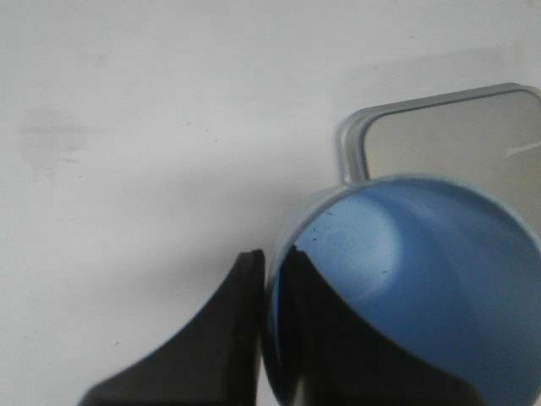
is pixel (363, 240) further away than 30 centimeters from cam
No
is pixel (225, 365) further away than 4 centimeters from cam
Yes
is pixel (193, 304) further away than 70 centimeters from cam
No
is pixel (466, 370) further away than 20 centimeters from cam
No
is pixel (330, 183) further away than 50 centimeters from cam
No
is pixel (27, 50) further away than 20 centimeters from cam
Yes
